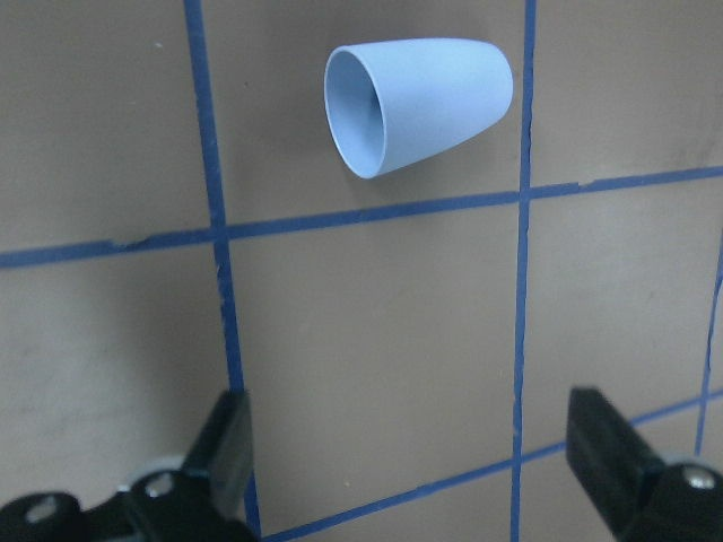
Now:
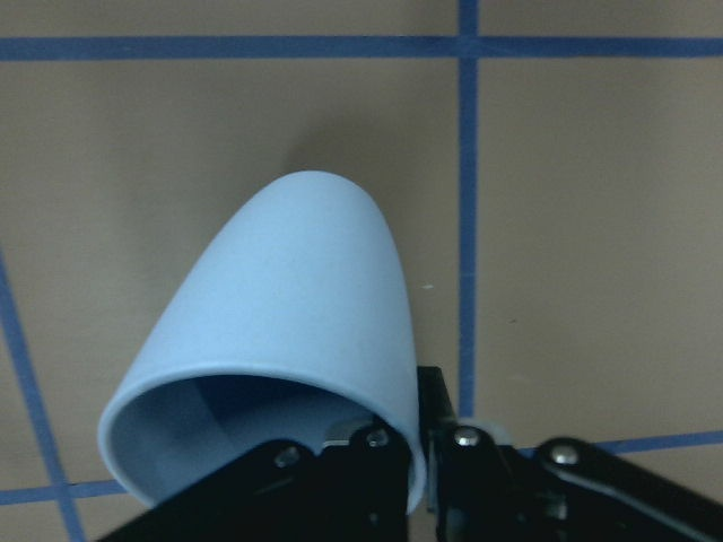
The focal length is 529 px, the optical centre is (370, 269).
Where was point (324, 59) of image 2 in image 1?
out of view
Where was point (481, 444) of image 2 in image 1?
on the gripper
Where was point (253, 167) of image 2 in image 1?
out of view
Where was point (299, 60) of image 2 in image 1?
out of view
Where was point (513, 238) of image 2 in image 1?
out of view
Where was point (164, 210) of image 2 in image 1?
out of view
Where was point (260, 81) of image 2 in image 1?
out of view
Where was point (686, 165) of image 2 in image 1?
out of view
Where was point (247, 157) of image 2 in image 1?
out of view
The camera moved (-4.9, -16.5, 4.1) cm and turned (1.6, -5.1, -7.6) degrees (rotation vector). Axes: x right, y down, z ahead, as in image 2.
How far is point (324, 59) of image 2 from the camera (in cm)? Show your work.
Match in image 1: out of view, so can't triangulate
Depth by eye ≈ 24.8 cm
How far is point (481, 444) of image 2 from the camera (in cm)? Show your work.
Match in image 1: it moves with the camera, so can't triangulate
Depth by eye ≈ 10.9 cm
